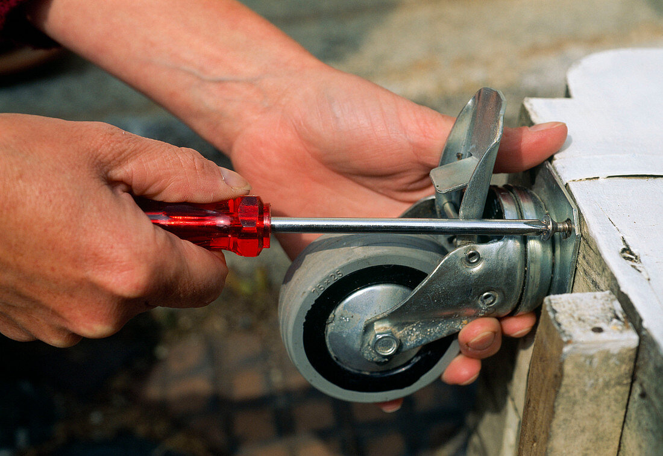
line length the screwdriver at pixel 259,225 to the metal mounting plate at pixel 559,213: 0.13 meters
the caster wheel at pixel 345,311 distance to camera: 0.36 meters
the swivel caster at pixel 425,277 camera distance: 0.37 meters
